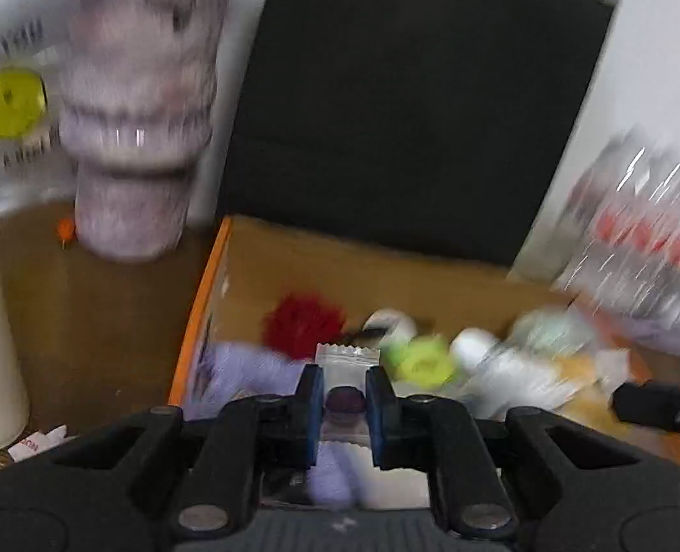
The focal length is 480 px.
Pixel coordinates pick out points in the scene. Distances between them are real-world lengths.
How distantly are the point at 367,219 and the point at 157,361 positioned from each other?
0.194 m

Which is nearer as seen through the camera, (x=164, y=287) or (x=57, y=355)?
(x=57, y=355)

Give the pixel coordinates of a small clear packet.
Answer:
(349, 357)

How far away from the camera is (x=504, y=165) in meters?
0.357

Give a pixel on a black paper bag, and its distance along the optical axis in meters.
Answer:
(413, 85), 0.329 meters

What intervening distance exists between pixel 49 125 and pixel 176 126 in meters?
0.154

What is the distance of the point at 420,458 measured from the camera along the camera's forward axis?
95mm

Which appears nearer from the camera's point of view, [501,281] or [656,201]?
[501,281]

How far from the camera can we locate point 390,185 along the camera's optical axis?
36.8 centimetres

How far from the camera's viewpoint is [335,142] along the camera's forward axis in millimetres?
349

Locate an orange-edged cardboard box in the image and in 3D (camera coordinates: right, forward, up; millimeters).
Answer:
[204,304], at (-80, 277, -17)

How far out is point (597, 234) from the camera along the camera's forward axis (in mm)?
466

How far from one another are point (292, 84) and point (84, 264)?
23.5 cm

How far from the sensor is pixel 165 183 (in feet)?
1.250

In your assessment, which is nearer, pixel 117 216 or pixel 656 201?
pixel 117 216

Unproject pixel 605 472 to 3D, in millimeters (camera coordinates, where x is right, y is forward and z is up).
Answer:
(43, 65, -32)

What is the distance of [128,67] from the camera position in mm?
295

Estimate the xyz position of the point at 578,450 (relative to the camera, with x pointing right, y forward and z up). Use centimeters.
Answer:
(4.5, 7.9, -3.3)

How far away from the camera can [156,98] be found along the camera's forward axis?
0.317 m

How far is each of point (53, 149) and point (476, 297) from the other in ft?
1.383
